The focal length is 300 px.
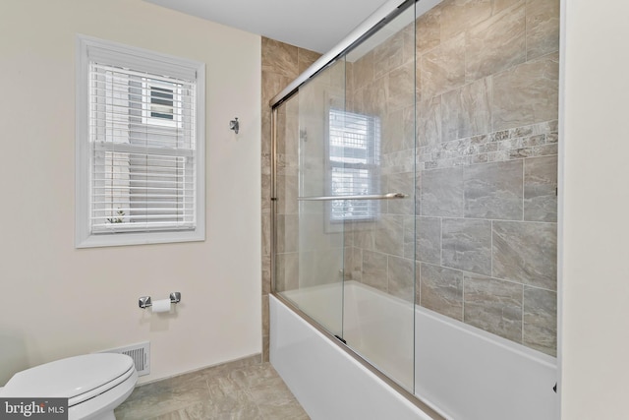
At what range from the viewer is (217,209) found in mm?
2055

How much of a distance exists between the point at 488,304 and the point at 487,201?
1.75ft

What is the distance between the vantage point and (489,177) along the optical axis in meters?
1.54

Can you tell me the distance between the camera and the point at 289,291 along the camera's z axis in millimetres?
2072

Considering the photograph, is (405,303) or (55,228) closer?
(405,303)

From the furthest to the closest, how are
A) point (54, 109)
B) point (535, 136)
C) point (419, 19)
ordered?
point (419, 19), point (54, 109), point (535, 136)

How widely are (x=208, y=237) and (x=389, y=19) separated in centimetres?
162

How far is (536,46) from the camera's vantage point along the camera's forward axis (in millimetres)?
1341

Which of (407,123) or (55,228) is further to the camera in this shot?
(55,228)

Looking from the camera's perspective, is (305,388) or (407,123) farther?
(305,388)

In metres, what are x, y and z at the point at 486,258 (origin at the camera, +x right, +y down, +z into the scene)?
(0.90, 0.25, 1.56)

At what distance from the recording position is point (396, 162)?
127cm

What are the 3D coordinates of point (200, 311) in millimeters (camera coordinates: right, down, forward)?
(-768, 679, 2004)

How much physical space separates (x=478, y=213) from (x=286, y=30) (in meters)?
1.74

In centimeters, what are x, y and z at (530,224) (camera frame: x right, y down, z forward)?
(99, 7, 137)

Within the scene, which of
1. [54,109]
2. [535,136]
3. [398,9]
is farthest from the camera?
[54,109]

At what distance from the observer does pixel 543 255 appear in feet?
4.36

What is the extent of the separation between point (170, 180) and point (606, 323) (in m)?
2.05

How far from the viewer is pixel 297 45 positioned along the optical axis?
2.31 meters

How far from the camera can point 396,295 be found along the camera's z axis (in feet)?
4.35

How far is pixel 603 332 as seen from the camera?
352 millimetres

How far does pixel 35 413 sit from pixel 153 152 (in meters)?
1.36

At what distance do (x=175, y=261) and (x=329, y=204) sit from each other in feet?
3.56
